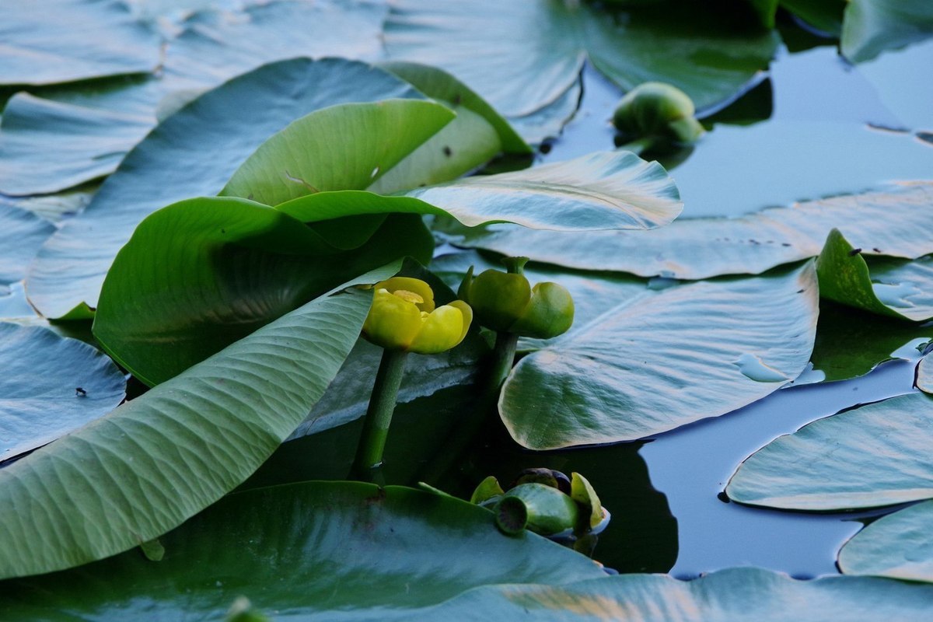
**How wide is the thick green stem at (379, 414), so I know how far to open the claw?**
0.01 meters

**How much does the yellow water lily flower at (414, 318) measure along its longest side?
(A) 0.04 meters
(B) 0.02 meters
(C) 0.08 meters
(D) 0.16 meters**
A

